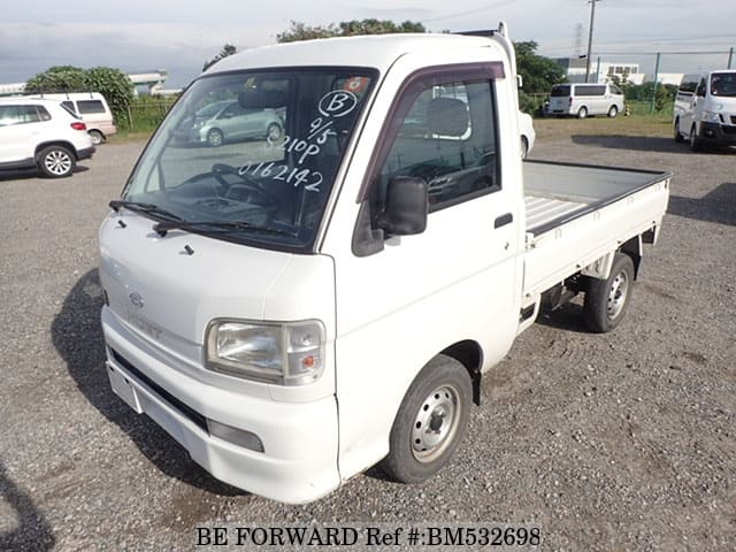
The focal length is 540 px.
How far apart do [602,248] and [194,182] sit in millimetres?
2832

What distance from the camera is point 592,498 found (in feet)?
9.06

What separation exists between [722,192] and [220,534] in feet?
34.8

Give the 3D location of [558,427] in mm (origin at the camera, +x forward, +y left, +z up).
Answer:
(3332, -1175, -934)

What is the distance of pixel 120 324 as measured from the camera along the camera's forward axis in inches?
107

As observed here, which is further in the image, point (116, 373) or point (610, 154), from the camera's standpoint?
point (610, 154)

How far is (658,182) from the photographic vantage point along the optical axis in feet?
15.0

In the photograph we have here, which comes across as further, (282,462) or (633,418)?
(633,418)

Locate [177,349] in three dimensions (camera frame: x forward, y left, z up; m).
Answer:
(2.30, 0.81, -0.31)

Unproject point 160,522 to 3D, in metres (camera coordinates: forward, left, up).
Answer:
(2.66, 1.02, -1.22)

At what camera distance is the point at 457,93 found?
2.62m

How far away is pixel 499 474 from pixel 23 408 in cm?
312

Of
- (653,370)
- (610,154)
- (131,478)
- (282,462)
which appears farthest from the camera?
(610,154)

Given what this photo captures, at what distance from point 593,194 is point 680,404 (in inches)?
84.2

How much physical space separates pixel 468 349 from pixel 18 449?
2.73 m

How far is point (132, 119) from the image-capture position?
24938mm

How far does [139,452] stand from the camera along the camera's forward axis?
3156 mm

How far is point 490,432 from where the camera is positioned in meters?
3.29

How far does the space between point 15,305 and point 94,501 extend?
3.41m

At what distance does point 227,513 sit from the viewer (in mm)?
2705

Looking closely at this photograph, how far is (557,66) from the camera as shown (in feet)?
135

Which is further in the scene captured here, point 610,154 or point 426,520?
point 610,154

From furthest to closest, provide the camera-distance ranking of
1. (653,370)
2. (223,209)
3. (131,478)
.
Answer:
(653,370) → (131,478) → (223,209)
